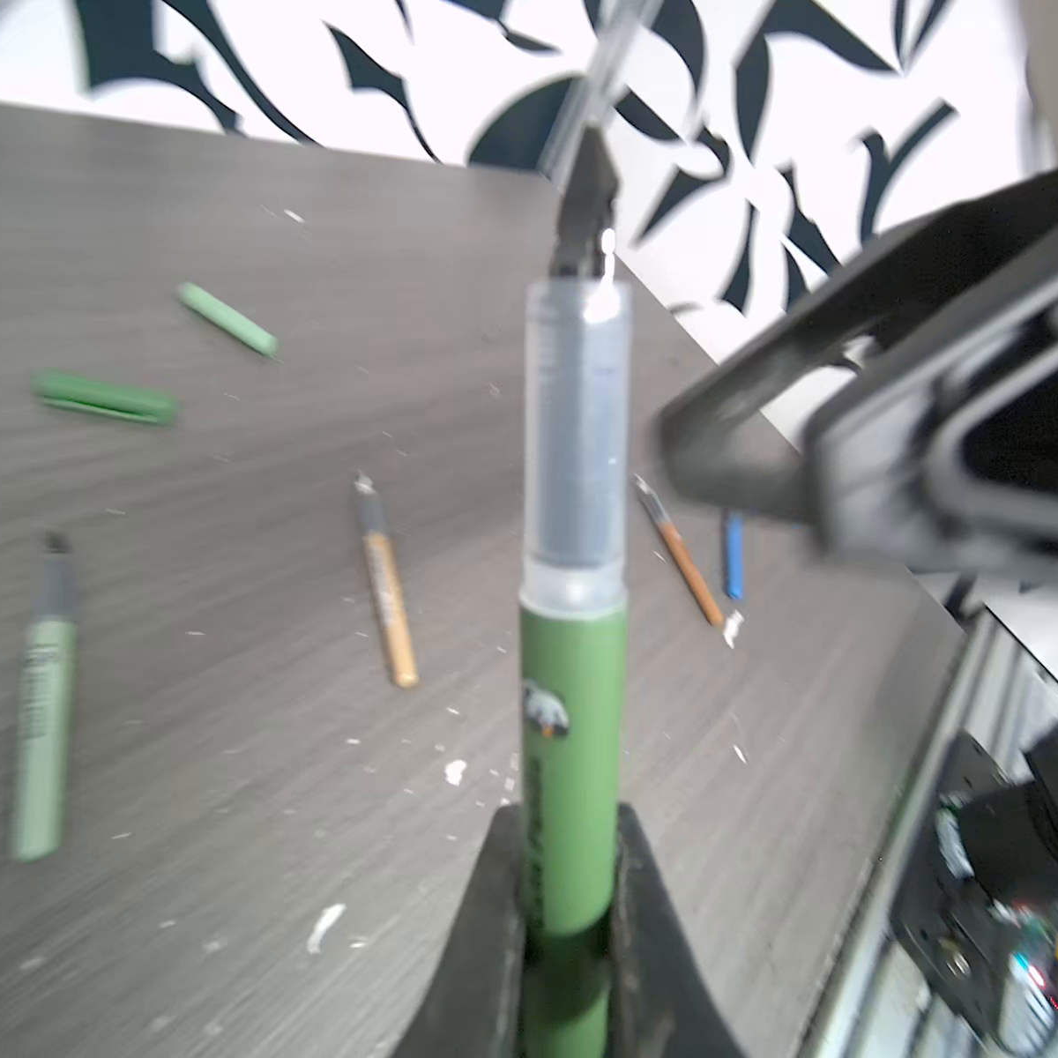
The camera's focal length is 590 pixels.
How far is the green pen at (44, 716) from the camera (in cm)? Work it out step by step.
Real span ≈ 12.5 cm
Endpoints: (34, 860), (57, 532)
Span in the image = sqrt((57 - 34)^2 + (860 - 532)^2) = 329 px
Distance = focal length * real span / span in the image = 590 * 12.5 / 329 = 22.4 cm
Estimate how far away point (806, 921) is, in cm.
32.4
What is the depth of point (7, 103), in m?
0.404
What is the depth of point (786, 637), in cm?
45.5
